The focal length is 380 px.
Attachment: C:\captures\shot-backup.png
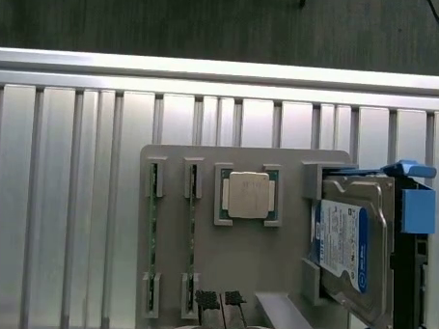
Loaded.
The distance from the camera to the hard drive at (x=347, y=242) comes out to 291 mm.
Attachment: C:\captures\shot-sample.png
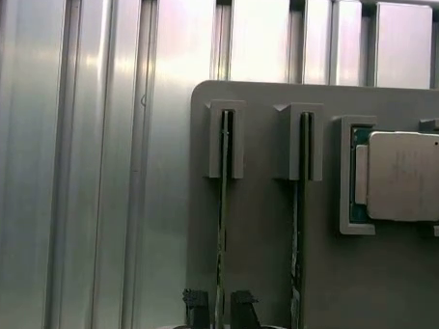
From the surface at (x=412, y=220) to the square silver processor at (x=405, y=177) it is 21 mm.
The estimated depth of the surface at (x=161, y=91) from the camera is 198 mm.
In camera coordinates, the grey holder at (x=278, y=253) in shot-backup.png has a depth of 374 mm.
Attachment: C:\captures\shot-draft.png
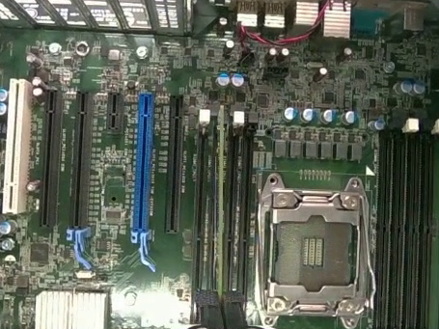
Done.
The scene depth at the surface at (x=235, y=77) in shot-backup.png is 386 mm.
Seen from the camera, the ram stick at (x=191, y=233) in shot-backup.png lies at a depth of 362 mm.
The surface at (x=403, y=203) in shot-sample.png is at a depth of 186 mm.
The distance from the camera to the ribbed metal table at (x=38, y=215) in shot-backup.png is 365 mm.
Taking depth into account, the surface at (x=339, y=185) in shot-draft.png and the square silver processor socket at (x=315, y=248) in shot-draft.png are 46 mm apart.
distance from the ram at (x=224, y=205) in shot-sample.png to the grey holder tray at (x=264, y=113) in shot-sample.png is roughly 54 mm
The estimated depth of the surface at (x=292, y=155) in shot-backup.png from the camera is 380 mm.
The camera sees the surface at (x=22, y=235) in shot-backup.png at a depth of 363 mm.
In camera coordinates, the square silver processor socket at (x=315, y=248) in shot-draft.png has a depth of 259 mm.
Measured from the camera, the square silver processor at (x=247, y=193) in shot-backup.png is 360 mm away.
